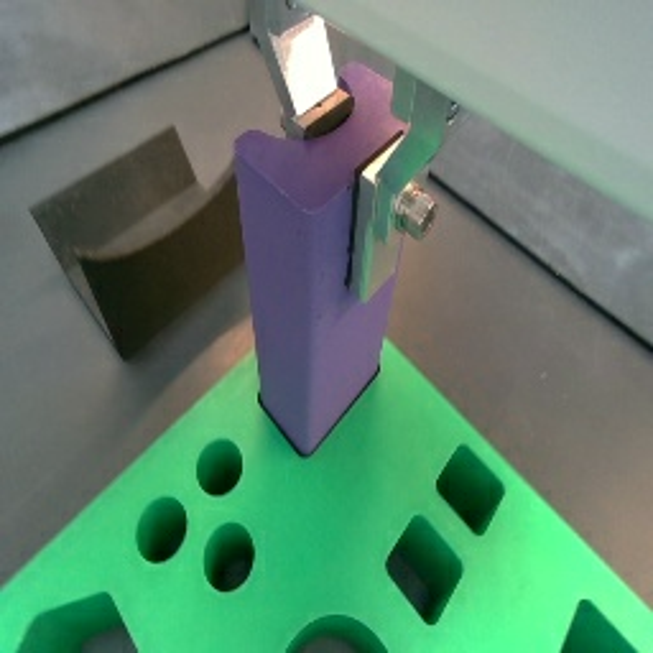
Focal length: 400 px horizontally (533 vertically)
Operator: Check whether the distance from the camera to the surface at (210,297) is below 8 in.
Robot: Nope
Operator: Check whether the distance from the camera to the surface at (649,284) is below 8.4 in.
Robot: Nope
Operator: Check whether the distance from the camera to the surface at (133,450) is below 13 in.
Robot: Yep
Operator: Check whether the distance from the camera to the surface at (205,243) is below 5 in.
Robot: Nope
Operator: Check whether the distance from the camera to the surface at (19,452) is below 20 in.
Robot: Yep
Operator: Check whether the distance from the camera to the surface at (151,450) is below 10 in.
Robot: Yep
